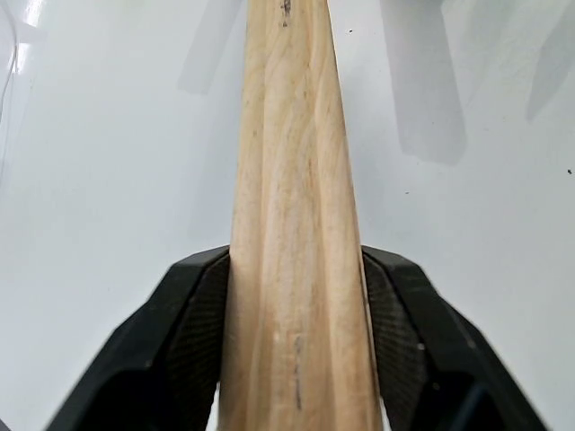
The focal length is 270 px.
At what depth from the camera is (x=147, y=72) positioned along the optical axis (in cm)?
29.6

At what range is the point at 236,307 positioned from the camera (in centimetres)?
7.8

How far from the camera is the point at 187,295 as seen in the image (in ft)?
0.20

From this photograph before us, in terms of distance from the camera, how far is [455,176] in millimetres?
194

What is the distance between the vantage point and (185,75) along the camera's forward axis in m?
0.28

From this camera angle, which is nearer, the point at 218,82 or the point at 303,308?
the point at 303,308

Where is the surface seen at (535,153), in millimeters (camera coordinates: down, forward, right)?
(-53, 179, 159)

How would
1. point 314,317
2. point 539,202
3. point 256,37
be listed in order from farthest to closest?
1. point 539,202
2. point 256,37
3. point 314,317

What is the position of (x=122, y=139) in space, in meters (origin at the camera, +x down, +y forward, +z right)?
(-0.107, 0.306, -0.191)

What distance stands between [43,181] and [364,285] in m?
0.45

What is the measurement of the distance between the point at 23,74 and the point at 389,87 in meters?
0.50

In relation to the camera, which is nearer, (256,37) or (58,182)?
(256,37)

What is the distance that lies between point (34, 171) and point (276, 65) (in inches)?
16.60

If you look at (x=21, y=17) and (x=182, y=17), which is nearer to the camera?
(x=182, y=17)

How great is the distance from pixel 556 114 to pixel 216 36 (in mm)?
287

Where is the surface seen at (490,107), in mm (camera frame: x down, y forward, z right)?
(-88, 188, 136)

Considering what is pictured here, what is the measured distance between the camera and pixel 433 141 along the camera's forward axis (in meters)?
0.20

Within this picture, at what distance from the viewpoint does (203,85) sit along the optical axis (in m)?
0.27

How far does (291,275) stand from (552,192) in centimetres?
19.8

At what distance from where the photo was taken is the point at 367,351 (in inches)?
2.81

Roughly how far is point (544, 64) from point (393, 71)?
9.6cm

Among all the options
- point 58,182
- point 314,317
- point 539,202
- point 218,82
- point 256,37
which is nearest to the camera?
point 314,317

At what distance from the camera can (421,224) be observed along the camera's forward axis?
20.1 centimetres
